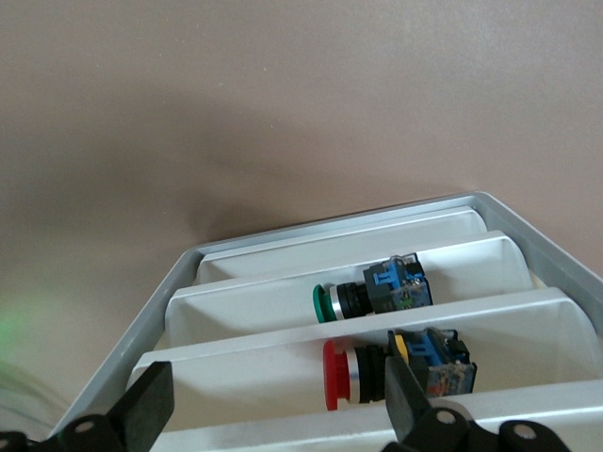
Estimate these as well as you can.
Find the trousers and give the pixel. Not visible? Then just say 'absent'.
absent
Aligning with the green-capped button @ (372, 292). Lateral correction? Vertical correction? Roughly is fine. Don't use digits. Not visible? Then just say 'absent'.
right: fifty-five millimetres, up: fifteen millimetres
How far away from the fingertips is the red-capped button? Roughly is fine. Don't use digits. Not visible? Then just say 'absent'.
fifty millimetres
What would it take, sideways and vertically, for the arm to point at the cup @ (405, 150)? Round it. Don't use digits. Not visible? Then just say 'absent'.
absent
